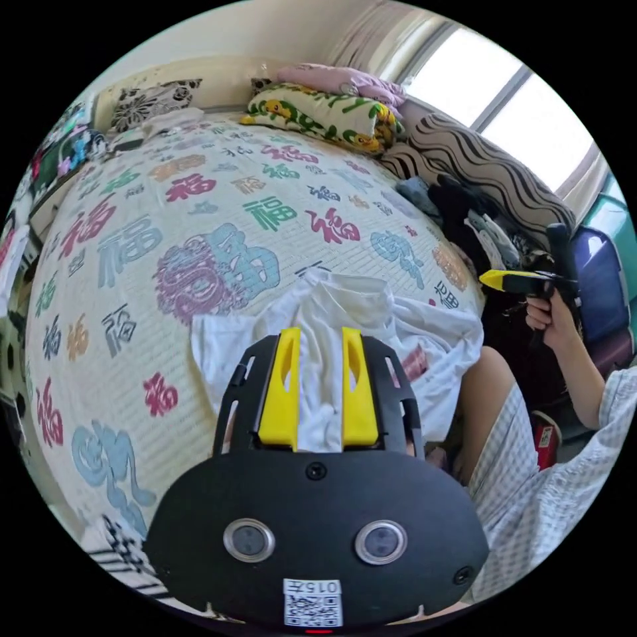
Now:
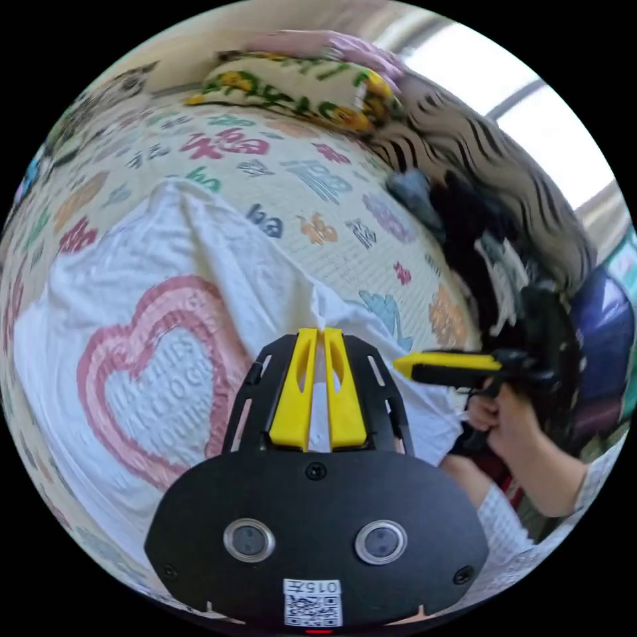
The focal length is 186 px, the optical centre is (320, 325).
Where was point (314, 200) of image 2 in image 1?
[353, 190]
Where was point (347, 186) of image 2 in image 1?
[369, 185]
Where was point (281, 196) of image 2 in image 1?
[335, 186]
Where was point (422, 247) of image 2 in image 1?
[424, 224]
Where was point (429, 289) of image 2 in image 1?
[431, 245]
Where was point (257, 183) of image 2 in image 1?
[320, 178]
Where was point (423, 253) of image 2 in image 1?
[425, 226]
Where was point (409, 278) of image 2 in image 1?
[416, 235]
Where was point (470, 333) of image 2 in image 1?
[470, 282]
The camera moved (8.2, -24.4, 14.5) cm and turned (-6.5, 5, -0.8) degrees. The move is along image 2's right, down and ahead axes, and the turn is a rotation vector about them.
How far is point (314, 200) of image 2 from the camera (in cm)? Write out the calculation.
Same point in image 1: (353, 190)
Lens distortion: too large to triangulate
Depth ≈ 31.1 cm
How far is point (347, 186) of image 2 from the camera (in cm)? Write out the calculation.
Same point in image 1: (369, 185)
Lens distortion: too large to triangulate
Depth ≈ 38.3 cm
